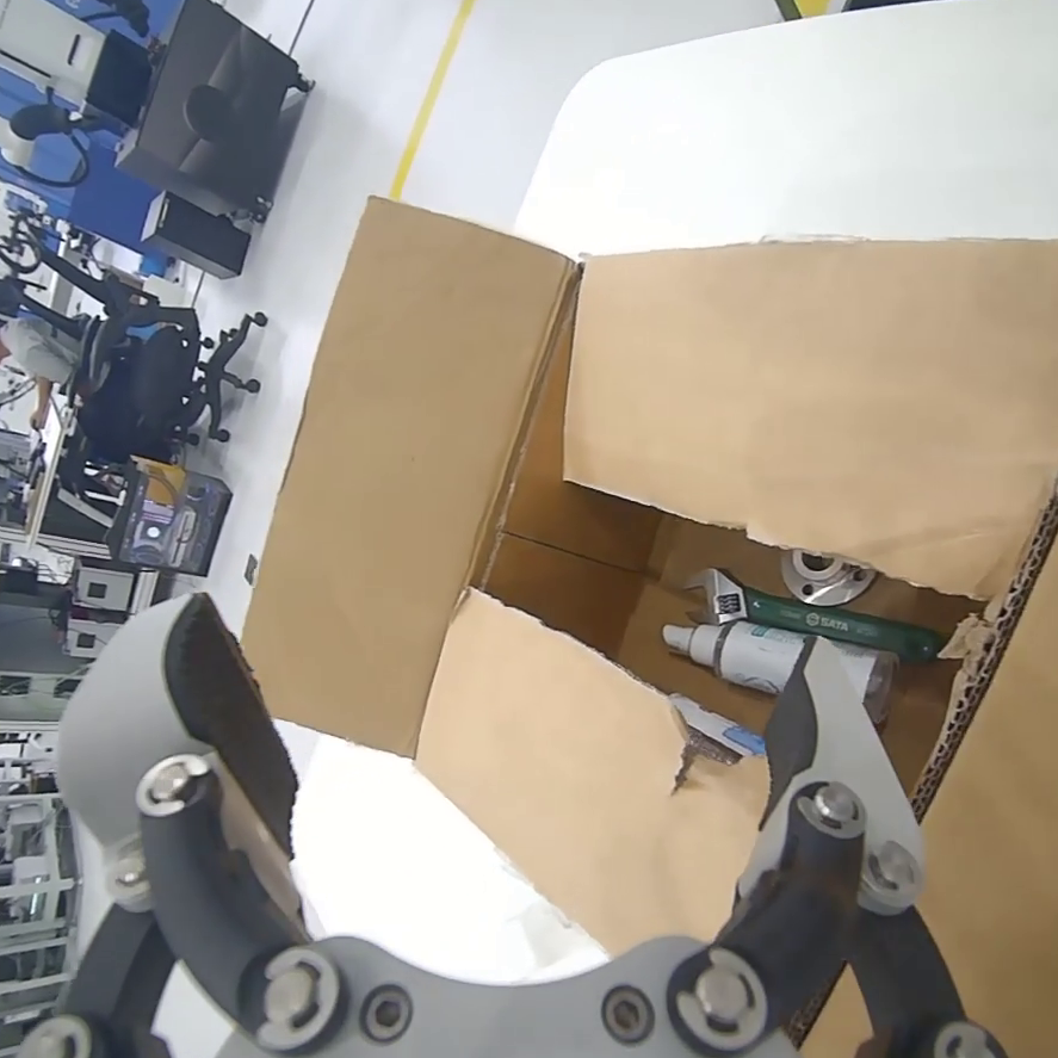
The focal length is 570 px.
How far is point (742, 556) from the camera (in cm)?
38.7
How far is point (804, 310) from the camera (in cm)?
22.6
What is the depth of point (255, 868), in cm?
7.9
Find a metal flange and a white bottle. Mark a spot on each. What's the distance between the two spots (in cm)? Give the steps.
Metal flange: at (822, 574), depth ≈ 34.2 cm
White bottle: at (744, 650), depth ≈ 35.9 cm
Gap across the image ≈ 6.2 cm
Depth gap = 35.9 - 34.2 = 1.7 cm
Distance = √(gap across the image² + depth gap²) = √(6.2² + 1.7²) = 6.4 cm
